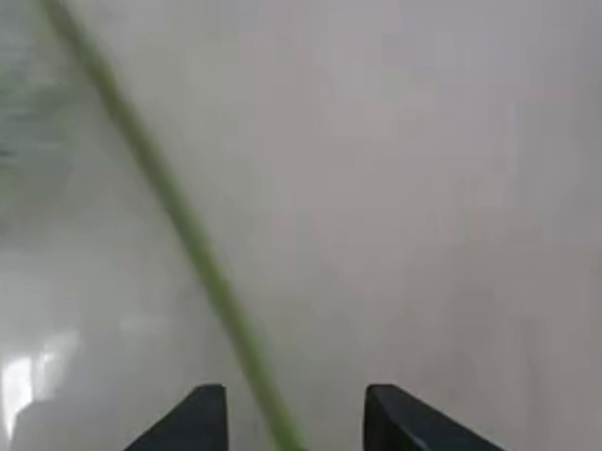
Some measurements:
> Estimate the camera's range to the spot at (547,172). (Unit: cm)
I'd estimate 14.7 cm.
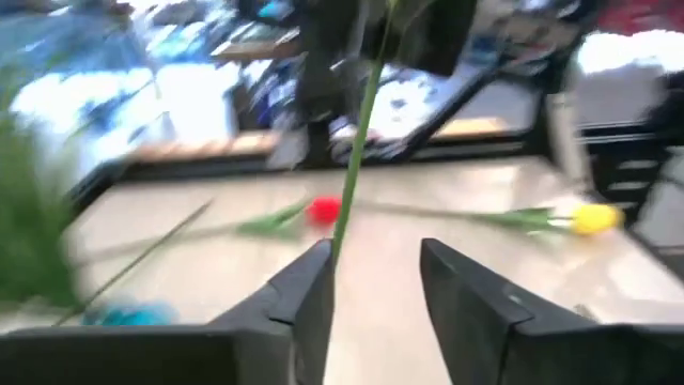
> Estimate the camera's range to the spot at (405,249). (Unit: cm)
I'd estimate 40.6 cm.
